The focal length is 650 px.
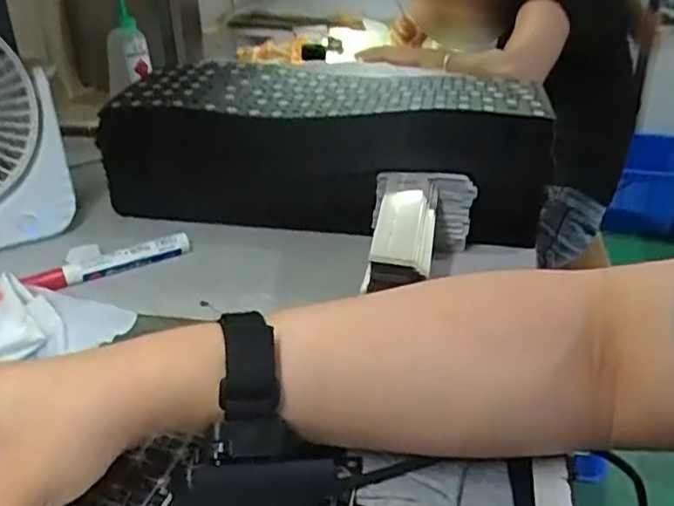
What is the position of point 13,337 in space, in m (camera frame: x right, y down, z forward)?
(-0.208, 0.054, 0.417)

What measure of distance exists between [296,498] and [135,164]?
0.370 metres

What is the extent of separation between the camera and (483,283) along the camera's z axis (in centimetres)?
32.9

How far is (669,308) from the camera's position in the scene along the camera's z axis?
0.970ft

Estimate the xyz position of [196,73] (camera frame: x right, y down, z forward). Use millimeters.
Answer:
(-132, -169, 609)

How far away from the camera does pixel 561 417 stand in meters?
0.305

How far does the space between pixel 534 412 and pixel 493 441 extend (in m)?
0.025

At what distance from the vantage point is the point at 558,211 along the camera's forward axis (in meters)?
1.177

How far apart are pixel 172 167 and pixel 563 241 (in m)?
0.899

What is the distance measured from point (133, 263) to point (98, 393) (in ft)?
0.857

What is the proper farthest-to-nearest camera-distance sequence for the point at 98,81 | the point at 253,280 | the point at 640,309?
the point at 98,81
the point at 253,280
the point at 640,309

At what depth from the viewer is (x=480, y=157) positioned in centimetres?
53.8

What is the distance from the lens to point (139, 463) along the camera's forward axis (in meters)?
0.326

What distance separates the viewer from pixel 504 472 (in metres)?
0.323

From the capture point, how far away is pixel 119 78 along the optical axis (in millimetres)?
913

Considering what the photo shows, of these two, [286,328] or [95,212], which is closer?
[286,328]

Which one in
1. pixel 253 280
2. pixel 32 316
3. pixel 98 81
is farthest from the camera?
pixel 98 81

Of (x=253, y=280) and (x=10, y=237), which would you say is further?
(x=10, y=237)

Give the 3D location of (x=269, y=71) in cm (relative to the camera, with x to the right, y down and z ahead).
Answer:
(-6.4, -17.2, 61.2)

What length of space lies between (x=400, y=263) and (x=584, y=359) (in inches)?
5.95

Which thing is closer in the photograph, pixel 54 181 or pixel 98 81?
pixel 54 181

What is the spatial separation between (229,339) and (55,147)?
0.337 m

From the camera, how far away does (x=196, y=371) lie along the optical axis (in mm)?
285
